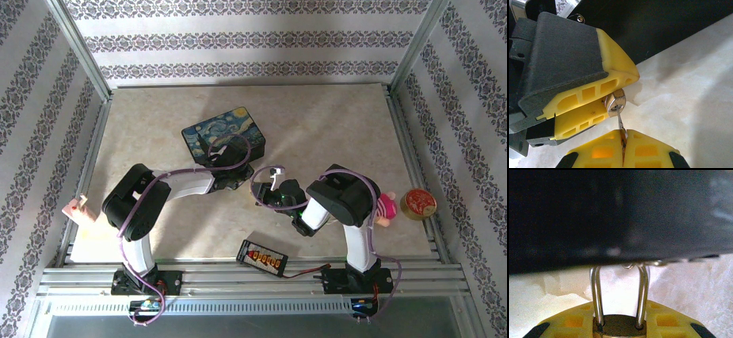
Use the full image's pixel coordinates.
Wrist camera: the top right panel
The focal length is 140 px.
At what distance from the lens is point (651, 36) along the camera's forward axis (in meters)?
0.136

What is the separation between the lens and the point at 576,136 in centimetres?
17.8

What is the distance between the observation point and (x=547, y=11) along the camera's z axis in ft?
0.421

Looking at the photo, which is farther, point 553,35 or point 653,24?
point 653,24

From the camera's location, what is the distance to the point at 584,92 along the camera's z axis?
7.1 centimetres

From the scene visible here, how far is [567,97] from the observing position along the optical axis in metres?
0.068

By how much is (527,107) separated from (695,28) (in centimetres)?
13.8

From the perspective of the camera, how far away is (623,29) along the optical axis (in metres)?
0.134

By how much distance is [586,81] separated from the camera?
62mm

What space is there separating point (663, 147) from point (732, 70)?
7.0 cm

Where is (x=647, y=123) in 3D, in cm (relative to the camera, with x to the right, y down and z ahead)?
(2.2, 3.2, 11.5)

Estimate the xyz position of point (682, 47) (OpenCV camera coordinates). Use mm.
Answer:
(57, -35, 127)

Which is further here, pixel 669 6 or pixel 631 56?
pixel 631 56

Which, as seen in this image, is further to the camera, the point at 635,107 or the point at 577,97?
the point at 635,107

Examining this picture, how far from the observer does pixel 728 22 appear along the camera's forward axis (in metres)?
0.108

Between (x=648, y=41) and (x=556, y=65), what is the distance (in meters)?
0.105
